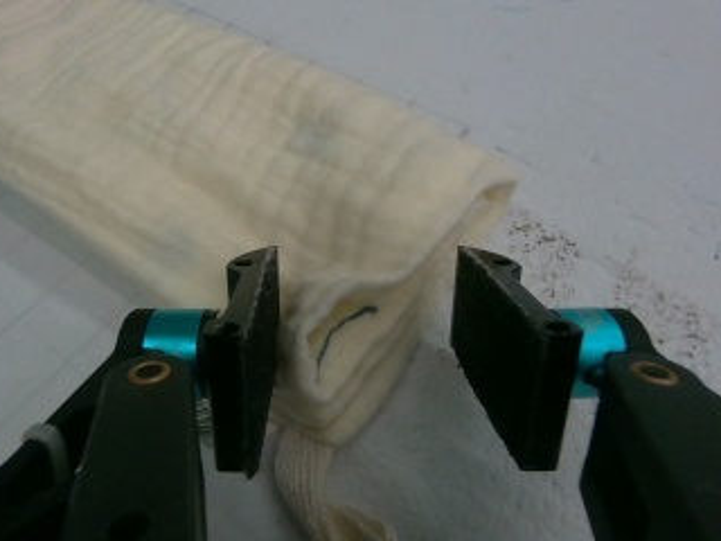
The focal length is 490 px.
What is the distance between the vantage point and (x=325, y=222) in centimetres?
10.9

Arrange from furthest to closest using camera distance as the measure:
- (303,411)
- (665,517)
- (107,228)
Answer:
(107,228), (303,411), (665,517)

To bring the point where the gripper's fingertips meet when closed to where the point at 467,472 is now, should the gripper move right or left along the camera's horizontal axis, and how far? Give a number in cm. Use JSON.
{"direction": "right", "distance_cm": 2.2}

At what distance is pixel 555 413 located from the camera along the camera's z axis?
71mm

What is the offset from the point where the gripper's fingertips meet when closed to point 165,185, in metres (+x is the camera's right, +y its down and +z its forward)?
(-0.047, -0.027, 0.005)

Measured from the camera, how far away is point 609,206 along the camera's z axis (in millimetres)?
134

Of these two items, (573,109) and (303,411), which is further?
(573,109)

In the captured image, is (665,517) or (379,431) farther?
(379,431)

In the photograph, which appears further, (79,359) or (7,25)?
(7,25)

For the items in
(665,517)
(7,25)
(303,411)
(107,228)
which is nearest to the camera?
(665,517)

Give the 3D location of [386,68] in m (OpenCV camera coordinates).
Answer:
(0.008, -0.067, 0.163)

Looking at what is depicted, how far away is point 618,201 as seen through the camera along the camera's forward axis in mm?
135

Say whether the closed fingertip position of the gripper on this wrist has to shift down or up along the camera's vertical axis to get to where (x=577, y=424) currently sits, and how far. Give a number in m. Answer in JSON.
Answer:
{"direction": "down", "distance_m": 0.022}

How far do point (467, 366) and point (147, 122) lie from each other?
104 millimetres

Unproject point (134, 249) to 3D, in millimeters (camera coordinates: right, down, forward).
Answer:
(-52, -5, 107)

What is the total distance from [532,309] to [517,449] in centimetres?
2.1

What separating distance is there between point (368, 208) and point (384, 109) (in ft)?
0.108

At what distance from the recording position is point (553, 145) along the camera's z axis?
0.146 m

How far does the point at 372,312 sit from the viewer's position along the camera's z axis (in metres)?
0.099

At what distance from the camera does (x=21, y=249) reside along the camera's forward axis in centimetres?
12.4

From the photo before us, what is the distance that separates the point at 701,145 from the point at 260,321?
0.139 meters

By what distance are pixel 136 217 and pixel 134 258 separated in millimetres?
12

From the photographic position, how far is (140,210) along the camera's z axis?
0.370 feet

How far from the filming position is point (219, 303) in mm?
100

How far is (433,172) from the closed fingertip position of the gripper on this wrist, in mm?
34

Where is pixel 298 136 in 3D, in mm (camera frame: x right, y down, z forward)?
(-16, -34, 124)

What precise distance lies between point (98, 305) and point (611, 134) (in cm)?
14.9
